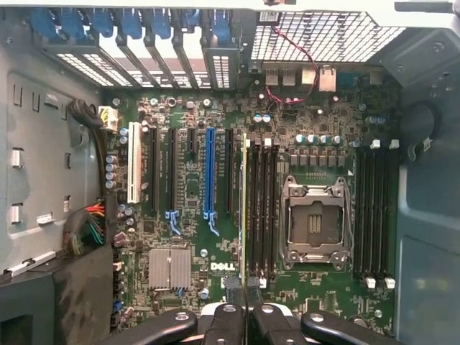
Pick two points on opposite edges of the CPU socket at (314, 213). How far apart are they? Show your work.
Physical size: about 8.4 cm
Endpoints: (314, 262), (315, 185)
Size in pixels = sqrt((315 - 314)^2 + (262 - 185)^2) = 77 px
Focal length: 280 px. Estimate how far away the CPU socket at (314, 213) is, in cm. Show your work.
Depth = focal length * physical size / size in pixels = 280 * 8.4 / 77 = 30.5 cm
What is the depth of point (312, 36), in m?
0.22
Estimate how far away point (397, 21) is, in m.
0.18
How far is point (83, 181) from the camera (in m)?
0.28
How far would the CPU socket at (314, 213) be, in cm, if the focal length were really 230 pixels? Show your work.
Depth = focal length * physical size / size in pixels = 230 * 8.4 / 77 = 25.1 cm
